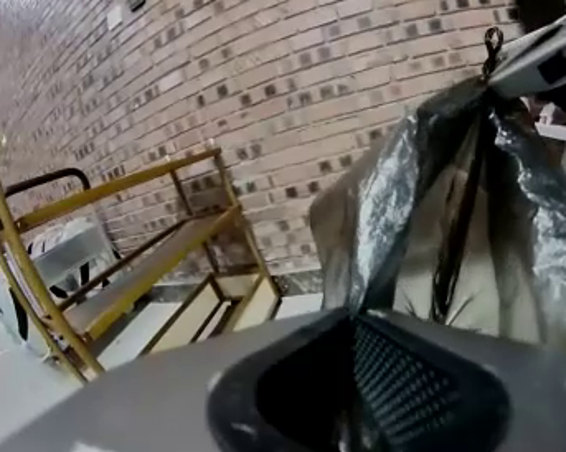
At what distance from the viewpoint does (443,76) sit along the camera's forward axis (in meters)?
0.566

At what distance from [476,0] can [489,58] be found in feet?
0.743

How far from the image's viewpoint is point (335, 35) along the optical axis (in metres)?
0.619

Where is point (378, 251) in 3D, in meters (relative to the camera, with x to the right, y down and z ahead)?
(0.043, 0.013, 0.109)

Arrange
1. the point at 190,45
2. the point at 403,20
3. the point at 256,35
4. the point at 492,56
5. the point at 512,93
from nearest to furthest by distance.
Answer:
the point at 512,93, the point at 492,56, the point at 403,20, the point at 256,35, the point at 190,45

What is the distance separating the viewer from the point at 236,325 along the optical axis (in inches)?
30.57

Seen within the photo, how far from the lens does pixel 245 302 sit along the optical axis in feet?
2.752

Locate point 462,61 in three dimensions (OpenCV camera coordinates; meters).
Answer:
(0.527, -0.497, 0.524)

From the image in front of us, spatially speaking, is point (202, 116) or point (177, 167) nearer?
point (177, 167)

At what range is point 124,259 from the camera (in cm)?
77.7

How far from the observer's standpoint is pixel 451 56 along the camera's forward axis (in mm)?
530

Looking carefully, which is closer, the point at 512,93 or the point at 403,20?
the point at 512,93

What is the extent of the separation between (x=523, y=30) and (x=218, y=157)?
44.84 inches

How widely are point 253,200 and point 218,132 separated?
0.924 ft

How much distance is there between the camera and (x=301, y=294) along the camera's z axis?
1.070m

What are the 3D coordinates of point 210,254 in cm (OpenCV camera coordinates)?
(-30.9, 12.4, 108.6)

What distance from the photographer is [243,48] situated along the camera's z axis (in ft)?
2.376

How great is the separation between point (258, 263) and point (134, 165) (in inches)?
28.16

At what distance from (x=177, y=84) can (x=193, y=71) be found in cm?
9.0

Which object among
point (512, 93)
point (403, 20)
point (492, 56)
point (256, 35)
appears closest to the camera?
point (512, 93)

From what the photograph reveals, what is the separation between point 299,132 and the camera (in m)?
0.793

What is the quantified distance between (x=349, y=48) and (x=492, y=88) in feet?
2.097
